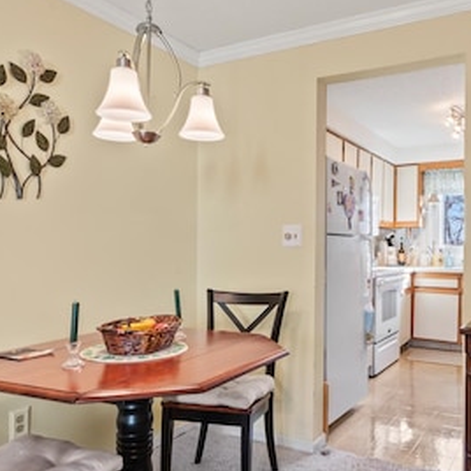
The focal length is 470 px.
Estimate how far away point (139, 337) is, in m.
1.62
